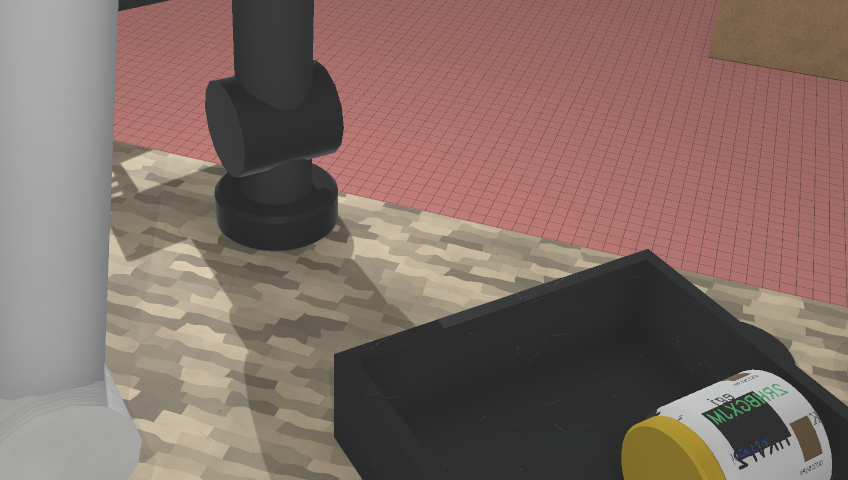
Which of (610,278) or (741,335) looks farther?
(610,278)

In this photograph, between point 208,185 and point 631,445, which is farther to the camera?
point 208,185

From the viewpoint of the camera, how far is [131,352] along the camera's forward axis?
72.9 cm

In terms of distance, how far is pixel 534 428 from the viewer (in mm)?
682

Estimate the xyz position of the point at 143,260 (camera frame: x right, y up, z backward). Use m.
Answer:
(-0.232, -0.017, -0.821)

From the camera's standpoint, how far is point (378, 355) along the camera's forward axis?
2.076ft

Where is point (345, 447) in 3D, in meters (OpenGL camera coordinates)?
(-0.052, -0.137, -0.654)

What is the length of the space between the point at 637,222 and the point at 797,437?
1.915 m

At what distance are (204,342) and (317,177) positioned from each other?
20.1 centimetres

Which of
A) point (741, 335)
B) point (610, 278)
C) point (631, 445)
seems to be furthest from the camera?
point (610, 278)

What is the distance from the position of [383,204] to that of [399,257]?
8.3 cm

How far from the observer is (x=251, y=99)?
2.547 ft

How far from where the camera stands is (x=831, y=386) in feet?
2.420

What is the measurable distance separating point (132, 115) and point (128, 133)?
0.104 m

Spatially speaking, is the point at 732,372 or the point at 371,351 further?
the point at 732,372

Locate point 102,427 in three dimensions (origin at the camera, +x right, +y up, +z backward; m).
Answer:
(-0.150, -0.087, -0.461)

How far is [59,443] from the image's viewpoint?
453 millimetres

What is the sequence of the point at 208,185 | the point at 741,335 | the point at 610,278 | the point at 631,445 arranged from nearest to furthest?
the point at 631,445 < the point at 741,335 < the point at 610,278 < the point at 208,185

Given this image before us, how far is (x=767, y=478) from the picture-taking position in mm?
563

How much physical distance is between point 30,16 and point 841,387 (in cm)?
62.0

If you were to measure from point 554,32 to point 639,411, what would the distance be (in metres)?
2.856

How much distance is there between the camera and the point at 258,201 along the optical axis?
0.837 m

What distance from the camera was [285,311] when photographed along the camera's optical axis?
2.548 feet
